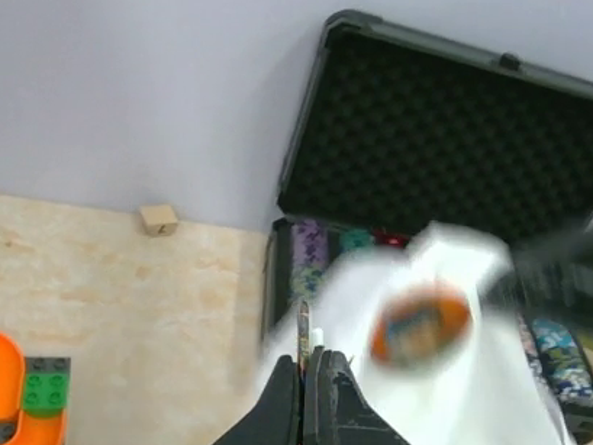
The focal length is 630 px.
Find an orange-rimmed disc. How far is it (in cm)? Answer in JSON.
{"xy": [425, 319], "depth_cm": 23.9}
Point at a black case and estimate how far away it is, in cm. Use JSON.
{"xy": [451, 135], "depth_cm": 60.3}
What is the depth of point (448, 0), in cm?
56.6
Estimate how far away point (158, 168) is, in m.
0.65
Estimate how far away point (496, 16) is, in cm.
58.1
